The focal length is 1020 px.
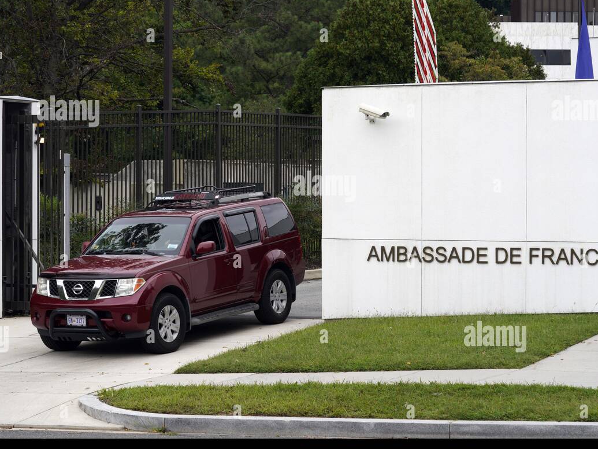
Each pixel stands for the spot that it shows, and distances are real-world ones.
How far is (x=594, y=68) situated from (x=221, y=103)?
33762 millimetres

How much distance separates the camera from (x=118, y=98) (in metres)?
30.8

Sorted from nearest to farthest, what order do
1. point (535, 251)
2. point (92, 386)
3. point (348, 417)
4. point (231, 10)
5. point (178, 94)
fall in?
point (348, 417), point (92, 386), point (535, 251), point (231, 10), point (178, 94)

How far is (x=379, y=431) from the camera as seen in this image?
8395mm

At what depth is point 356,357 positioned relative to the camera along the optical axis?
448 inches

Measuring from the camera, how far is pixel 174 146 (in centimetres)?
2095

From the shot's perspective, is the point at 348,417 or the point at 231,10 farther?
the point at 231,10

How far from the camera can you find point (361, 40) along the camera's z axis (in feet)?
137

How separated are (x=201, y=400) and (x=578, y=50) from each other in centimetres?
1103

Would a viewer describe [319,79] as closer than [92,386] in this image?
No

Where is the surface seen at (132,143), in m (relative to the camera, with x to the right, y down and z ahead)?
(-3.35, -1.62, 20.50)

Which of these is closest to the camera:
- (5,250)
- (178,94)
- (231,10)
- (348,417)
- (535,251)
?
(348,417)

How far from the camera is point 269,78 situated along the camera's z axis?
5538 cm

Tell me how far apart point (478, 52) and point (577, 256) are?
30326 mm

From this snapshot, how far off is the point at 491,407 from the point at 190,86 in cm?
2549

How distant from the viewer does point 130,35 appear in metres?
30.5

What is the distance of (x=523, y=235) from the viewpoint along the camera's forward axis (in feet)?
46.3

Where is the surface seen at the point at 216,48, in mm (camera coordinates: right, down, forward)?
(-2711, -5814, 33612)

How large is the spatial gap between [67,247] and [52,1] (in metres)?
15.4

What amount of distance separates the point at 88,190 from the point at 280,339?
840 centimetres

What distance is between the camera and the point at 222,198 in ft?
48.8

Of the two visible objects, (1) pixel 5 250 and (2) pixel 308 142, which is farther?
(2) pixel 308 142

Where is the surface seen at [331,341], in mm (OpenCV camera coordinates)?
(409, 1444, 12619)
